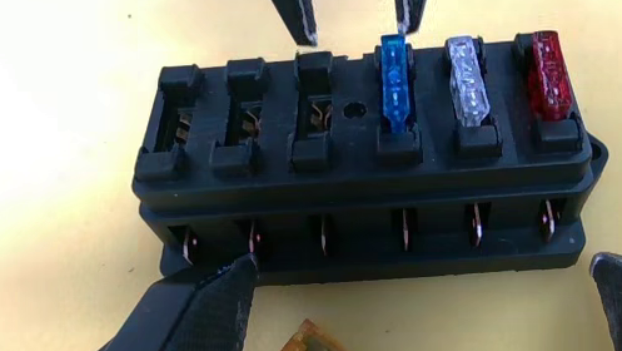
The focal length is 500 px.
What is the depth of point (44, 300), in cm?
11.9
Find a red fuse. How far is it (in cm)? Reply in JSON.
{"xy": [548, 84], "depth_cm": 9.2}
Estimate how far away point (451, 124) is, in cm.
9.7
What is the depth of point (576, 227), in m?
0.105
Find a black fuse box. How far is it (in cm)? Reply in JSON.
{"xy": [270, 159], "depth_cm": 9.6}
